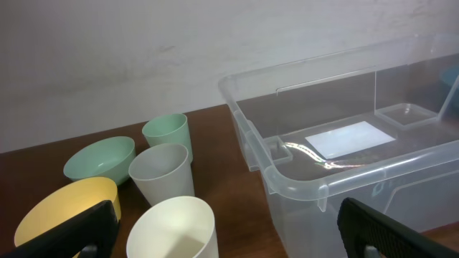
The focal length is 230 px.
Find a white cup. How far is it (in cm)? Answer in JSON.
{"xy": [173, 233], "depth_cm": 24.7}
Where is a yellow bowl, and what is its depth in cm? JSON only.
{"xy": [91, 190], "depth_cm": 34.1}
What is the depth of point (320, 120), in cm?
44.8
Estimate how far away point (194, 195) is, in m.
0.351
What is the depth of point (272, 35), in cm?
57.8
